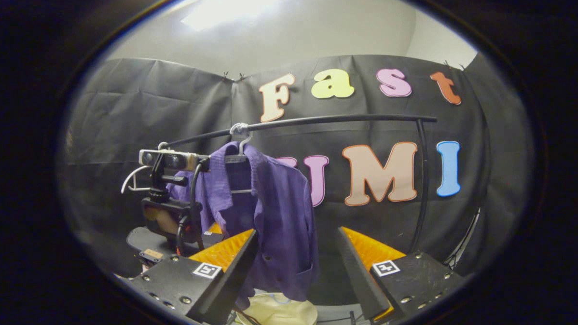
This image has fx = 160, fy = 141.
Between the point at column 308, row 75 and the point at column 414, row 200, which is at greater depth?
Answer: The point at column 308, row 75.
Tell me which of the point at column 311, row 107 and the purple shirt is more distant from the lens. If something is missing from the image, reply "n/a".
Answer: The point at column 311, row 107.
